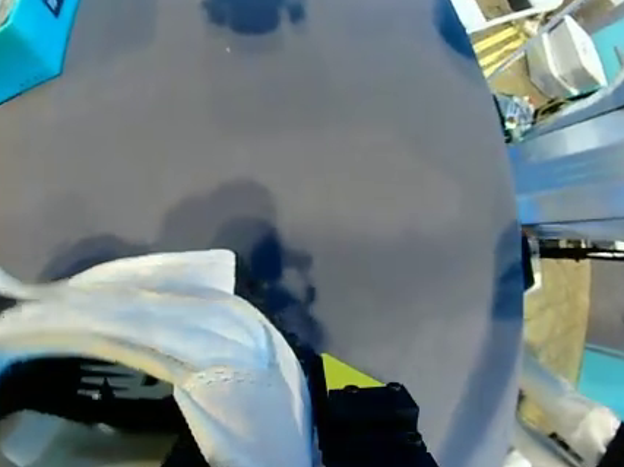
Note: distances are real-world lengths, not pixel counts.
- Distance (the spot at pixel (x=269, y=240), the spot at pixel (x=447, y=251)): 0.229 m.
- point-to-point distance the spot at pixel (x=78, y=118)–the spot at pixel (x=355, y=142): 0.351 m.
- line length the spot at pixel (x=268, y=35) to the spot at pixel (x=452, y=107): 0.272 m.
- the spot at pixel (x=78, y=118) camera distance: 0.284 m.
- camera depth of the spot at pixel (x=268, y=35): 0.336 m.
- the spot at pixel (x=452, y=107) z-depth: 0.387 m.
